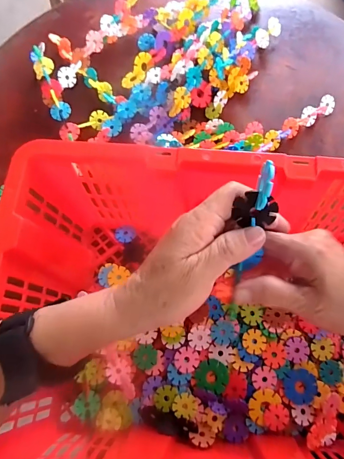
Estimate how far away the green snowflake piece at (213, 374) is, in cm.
41.5
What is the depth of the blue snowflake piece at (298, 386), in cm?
41.6
